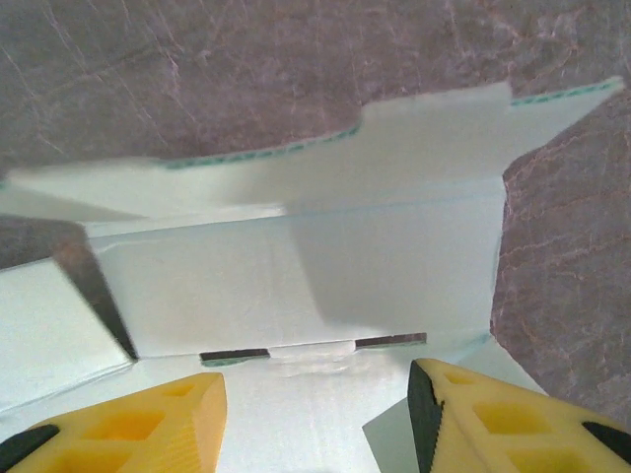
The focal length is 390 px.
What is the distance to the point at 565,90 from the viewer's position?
0.670ft

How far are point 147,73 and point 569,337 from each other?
274mm

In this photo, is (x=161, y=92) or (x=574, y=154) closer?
(x=161, y=92)

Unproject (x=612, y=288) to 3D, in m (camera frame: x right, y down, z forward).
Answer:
(0.192, 0.032, 0.244)

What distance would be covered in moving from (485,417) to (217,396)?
55mm

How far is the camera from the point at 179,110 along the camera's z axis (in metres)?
0.15

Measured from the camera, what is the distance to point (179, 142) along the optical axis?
15.3 centimetres

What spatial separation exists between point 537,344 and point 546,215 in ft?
0.26

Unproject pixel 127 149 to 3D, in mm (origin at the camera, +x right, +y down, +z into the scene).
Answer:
(-70, -34, 148)

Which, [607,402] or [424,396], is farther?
[607,402]

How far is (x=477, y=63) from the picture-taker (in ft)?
0.61

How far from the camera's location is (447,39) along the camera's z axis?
179 millimetres

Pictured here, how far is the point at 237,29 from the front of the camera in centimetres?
15.1

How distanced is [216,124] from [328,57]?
0.183ft

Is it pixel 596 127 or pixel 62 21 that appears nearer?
pixel 62 21

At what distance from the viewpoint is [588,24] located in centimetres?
20.0

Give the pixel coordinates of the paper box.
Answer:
[296, 266]

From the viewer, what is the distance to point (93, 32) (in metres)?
0.14
